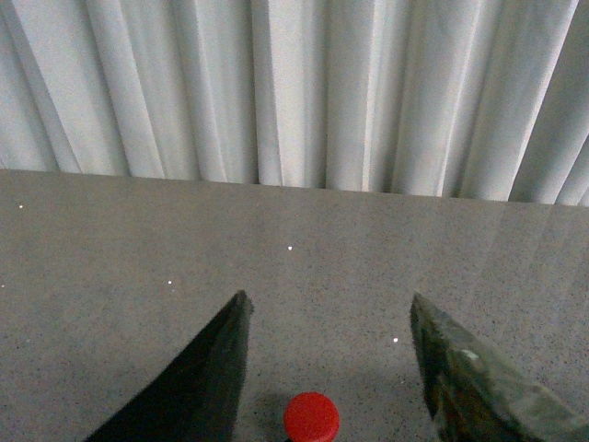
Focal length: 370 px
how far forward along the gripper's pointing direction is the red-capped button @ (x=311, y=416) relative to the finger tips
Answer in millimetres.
70 millimetres
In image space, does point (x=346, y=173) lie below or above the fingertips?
above
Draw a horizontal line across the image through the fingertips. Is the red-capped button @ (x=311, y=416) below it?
yes
